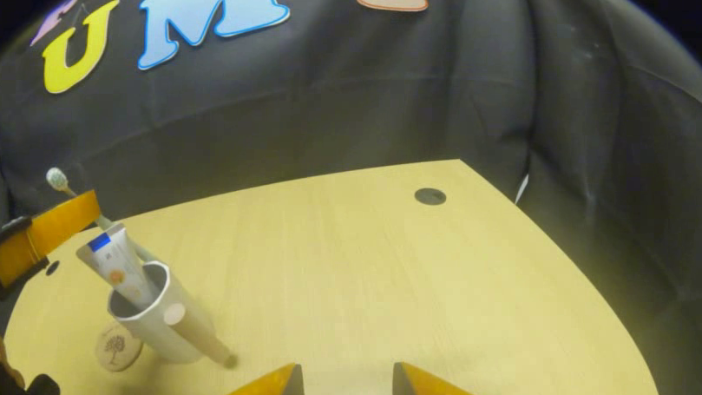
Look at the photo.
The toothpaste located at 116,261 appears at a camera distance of 6.5 in.
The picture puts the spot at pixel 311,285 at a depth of 12.9 in.
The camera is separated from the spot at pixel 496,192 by 19.5 in.
